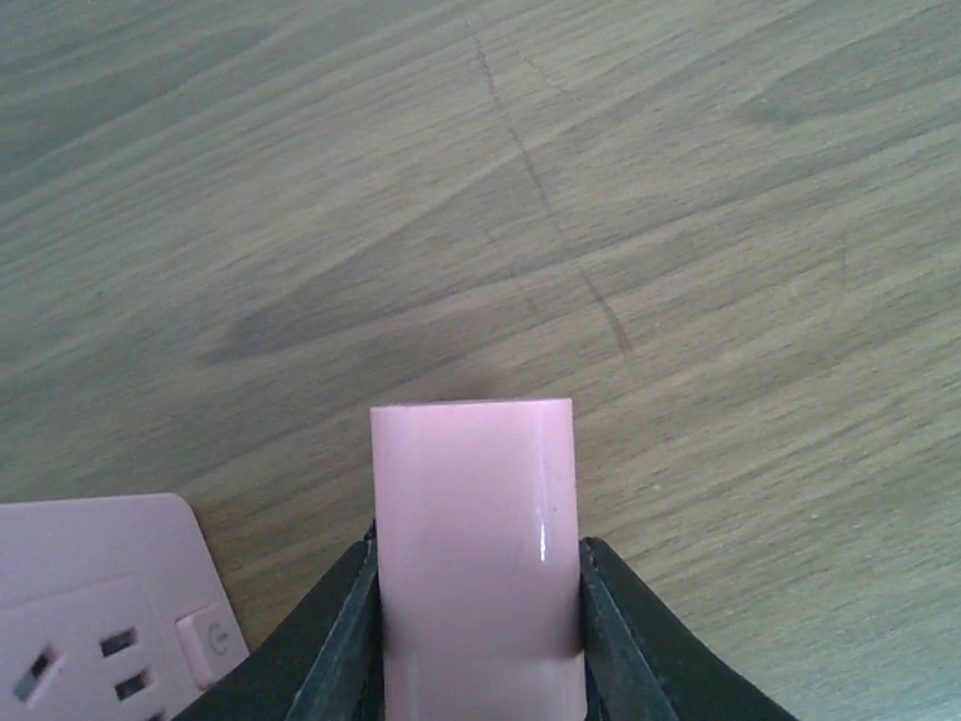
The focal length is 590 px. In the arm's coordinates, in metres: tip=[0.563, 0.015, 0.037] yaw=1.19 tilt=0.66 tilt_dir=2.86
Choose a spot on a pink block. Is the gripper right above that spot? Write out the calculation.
Pink block: pixel (473, 496)
Going straight down, the gripper lands at: (482, 578)
Offset right in the picture ≈ 0.001 m
Offset up in the picture ≈ 0.013 m
Picture right, in the arm's axes = (cos(yaw), sin(yaw)) = (cos(1.19), sin(1.19)) = (0.372, 0.928)
Picture up, in the arm's axes = (-sin(yaw), cos(yaw)) = (-0.928, 0.372)
Move = offset right · picture right + offset up · picture up = 0.001 · (0.372, 0.928) + 0.013 · (-0.928, 0.372) = (-0.012, 0.006) m
New position = tip + move = (0.563, 0.015) + (-0.012, 0.006) = (0.551, 0.021) m
Distance to move = √((-0.012)² + 0.006²) = 0.013 m
Lined up (within 0.02 m)? 0.013 < 0.02, so yes
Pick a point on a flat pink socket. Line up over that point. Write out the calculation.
Flat pink socket: pixel (83, 601)
Going straight down, the gripper lands at: (482, 578)
Offset right in the picture ≈ -0.056 m
Offset up in the picture ≈ -0.001 m
Picture right, in the arm's axes = (cos(yaw), sin(yaw)) = (cos(1.19), sin(1.19)) = (0.372, 0.928)
Picture up, in the arm's axes = (-sin(yaw), cos(yaw)) = (-0.928, 0.372)
Move = offset right · picture right + offset up · picture up = -0.056 · (0.372, 0.928) + (-0.001) · (-0.928, 0.372) = (-0.020, -0.052) m
New position = tip + move = (0.563, 0.015) + (-0.020, -0.052) = (0.543, -0.037) m
Distance to move = √((-0.020)² + (-0.052)²) = 0.056 m
Lined up before moving (within 0.02 m)? 0.056 ≥ 0.02, so no
